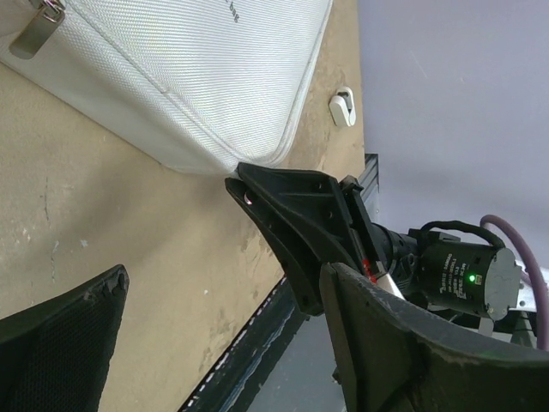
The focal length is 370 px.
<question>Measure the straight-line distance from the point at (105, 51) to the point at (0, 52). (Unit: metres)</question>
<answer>roughly 0.070 m</answer>
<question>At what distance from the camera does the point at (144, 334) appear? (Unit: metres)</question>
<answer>roughly 0.334 m</answer>
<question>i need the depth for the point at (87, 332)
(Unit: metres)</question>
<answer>roughly 0.106 m</answer>
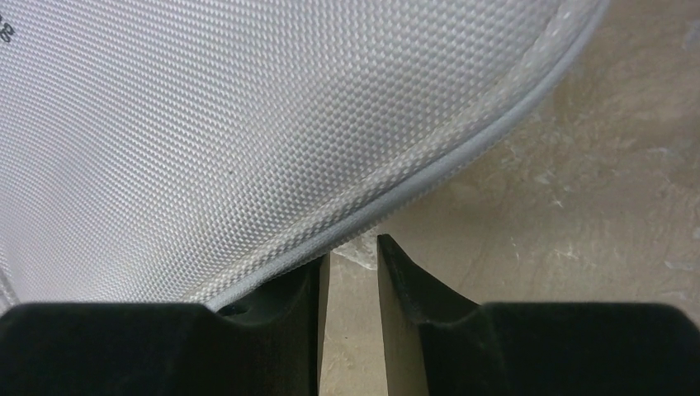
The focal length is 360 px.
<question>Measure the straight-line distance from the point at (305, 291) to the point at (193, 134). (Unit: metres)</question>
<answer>roughly 0.051 m</answer>
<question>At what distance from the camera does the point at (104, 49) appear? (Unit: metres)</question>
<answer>roughly 0.101 m</answer>
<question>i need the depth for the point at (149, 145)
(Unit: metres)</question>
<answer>roughly 0.100 m</answer>
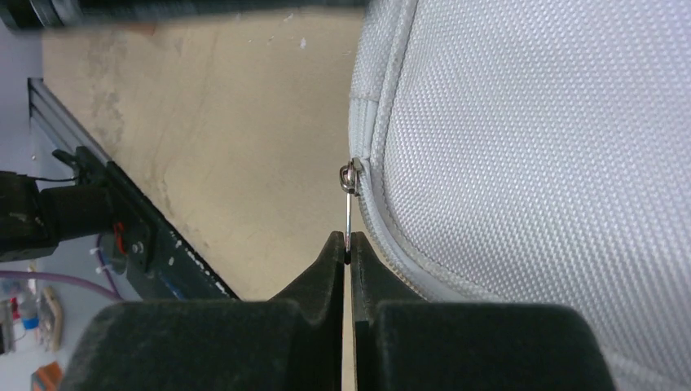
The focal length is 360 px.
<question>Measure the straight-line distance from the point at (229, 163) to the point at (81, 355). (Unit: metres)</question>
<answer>roughly 0.286 m</answer>
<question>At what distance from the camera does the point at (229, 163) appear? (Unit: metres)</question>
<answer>roughly 0.302 m</answer>
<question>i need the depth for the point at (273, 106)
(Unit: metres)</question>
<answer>roughly 0.260 m</answer>
